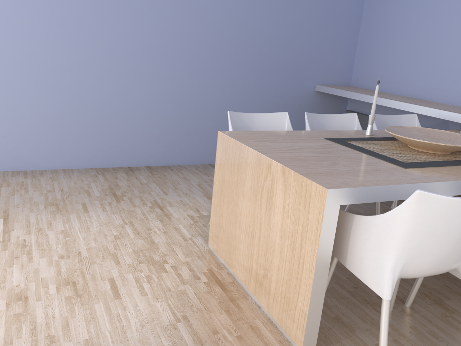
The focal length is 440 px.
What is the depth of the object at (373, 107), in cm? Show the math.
Opposite edges: (378, 79), (369, 135)
Real size ≈ 35.1 cm
Size in pixels = √((378 - 369)² + (135 - 79)²) = 57 px
Distance from the camera = focal length × real size / size in pixels = 440 × 35.1 / 57 = 270.9 cm
